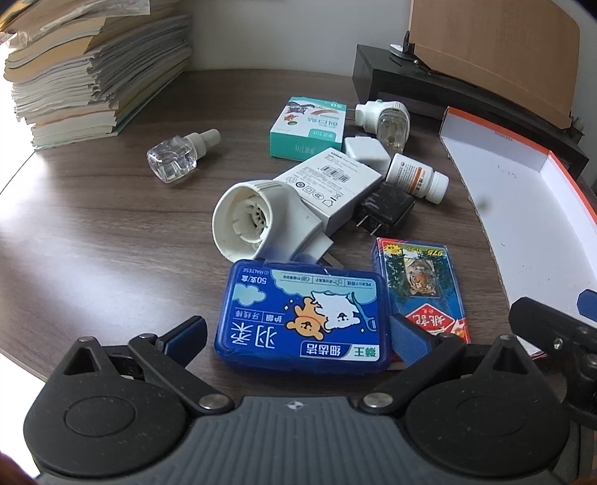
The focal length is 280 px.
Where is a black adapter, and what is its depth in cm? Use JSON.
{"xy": [383, 212], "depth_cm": 20.4}
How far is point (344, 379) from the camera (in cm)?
15.0
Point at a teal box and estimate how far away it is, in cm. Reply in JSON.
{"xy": [309, 127], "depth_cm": 25.8}
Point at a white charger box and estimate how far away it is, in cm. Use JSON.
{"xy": [332, 187], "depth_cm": 21.0}
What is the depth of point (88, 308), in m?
0.16
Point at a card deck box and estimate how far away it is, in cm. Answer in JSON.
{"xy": [421, 287], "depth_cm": 17.0}
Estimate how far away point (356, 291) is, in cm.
13.8
